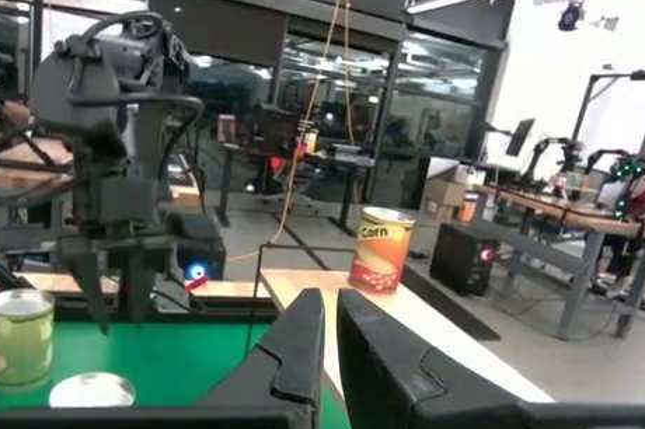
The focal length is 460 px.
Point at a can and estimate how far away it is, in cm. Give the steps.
Pixel: (386, 225)
Endpoints: (373, 289), (389, 209)
Span in the image = sqrt((389 - 373)**2 + (289 - 209)**2) = 82 px
True span ~ 10.4 cm
Distance = focal length * true span / span in the image = 460 * 10.4 / 82 = 58.3 cm
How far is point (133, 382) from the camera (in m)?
0.57
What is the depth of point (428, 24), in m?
5.00
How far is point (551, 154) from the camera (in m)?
3.66
